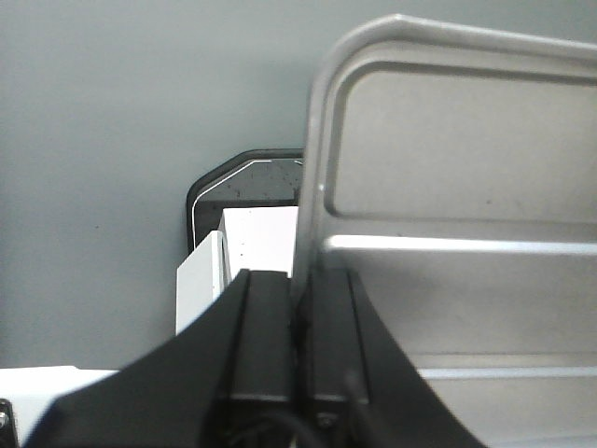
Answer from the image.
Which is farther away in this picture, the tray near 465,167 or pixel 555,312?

pixel 555,312

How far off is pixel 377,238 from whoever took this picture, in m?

0.120 m

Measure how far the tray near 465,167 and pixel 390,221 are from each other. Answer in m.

0.022 m

